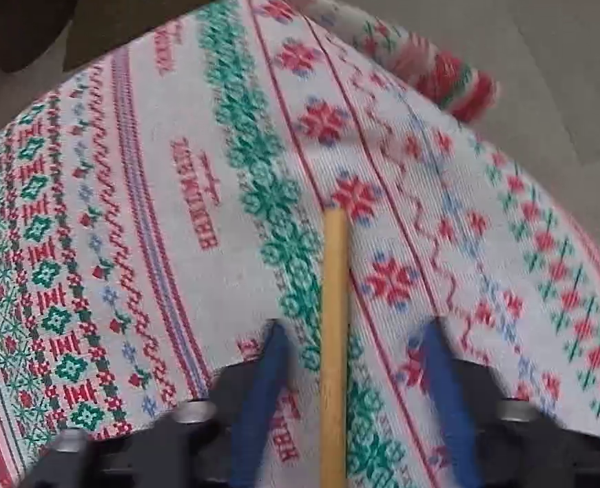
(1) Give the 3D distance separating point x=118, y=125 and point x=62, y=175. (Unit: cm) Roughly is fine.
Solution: The segment joining point x=118, y=125 and point x=62, y=175 has a length of 3 cm.
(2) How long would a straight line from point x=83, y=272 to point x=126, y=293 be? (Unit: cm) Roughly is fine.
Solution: The straight-line distance between point x=83, y=272 and point x=126, y=293 is 2 cm.
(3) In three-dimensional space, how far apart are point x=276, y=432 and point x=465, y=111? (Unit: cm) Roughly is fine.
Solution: Point x=276, y=432 and point x=465, y=111 are 18 cm apart.
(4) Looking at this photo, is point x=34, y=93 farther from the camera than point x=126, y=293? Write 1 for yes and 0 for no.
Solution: 1
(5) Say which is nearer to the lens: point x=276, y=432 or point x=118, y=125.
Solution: Out of point x=276, y=432 and point x=118, y=125, closest to the camera is point x=276, y=432.
